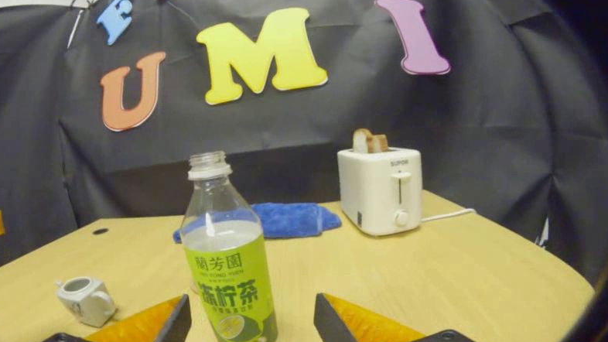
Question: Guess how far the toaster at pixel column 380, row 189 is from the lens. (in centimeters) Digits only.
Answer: 41.4

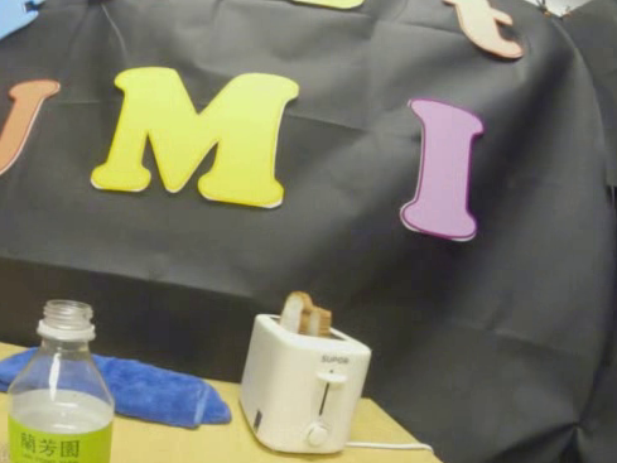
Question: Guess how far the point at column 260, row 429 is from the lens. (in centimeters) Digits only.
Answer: 44.1

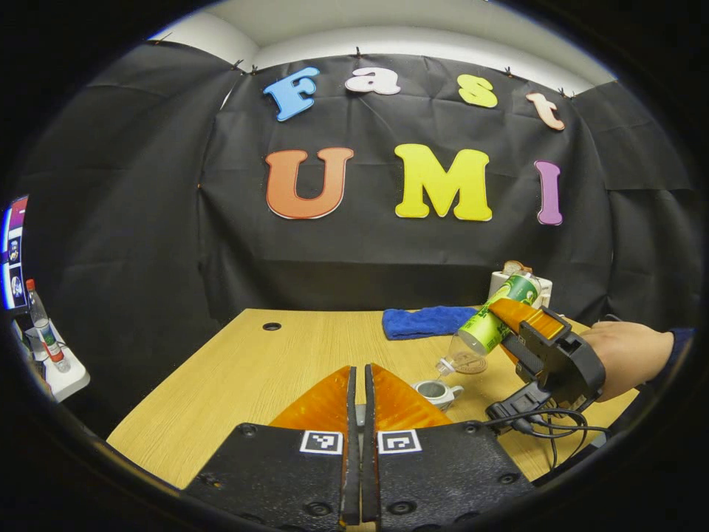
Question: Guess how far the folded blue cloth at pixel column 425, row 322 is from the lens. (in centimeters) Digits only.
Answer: 59.7

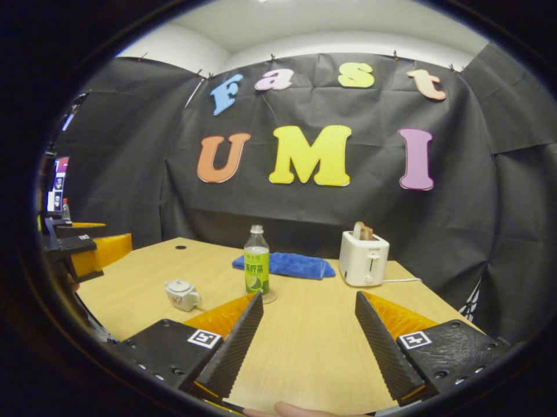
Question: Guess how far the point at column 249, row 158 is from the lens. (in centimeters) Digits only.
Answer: 89.8

